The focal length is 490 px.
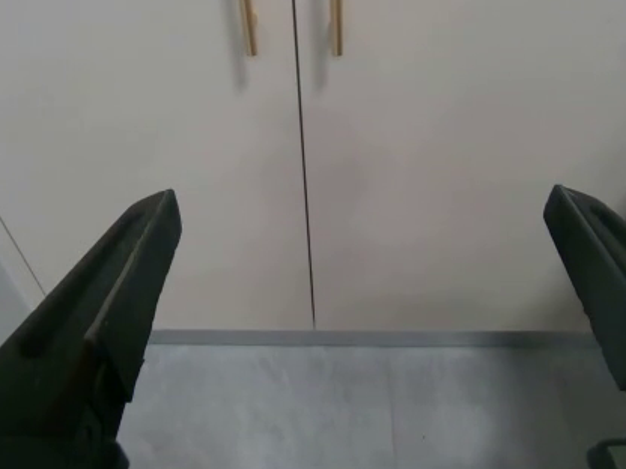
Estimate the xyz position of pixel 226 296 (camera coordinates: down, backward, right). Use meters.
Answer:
(0.095, -0.763, -0.131)

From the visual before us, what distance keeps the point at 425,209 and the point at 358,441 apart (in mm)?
410

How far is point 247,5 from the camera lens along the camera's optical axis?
44.6cm

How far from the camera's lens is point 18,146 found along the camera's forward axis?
1.922 ft

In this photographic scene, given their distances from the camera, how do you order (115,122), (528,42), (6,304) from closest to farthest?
(528,42) → (115,122) → (6,304)

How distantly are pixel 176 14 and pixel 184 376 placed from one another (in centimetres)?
63.7

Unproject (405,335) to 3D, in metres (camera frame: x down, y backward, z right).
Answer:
(0.184, -0.897, 0.169)

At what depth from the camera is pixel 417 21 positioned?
47.9 centimetres

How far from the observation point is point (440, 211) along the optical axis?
0.640 m

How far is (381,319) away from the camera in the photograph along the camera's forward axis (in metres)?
0.797

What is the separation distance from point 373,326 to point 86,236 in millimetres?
451

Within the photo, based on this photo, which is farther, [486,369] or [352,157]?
[486,369]

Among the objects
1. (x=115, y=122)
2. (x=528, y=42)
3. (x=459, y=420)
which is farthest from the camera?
(x=459, y=420)

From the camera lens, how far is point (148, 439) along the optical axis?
0.830 m

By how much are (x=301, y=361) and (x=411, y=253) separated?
338 mm

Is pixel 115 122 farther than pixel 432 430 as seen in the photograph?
No

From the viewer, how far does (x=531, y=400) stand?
33.08 inches

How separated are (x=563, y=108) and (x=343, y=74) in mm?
247

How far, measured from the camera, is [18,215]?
658mm

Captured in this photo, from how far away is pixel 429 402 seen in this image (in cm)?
85.0

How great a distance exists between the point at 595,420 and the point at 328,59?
737 millimetres

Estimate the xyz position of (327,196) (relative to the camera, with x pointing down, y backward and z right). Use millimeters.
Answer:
(-49, -632, 19)
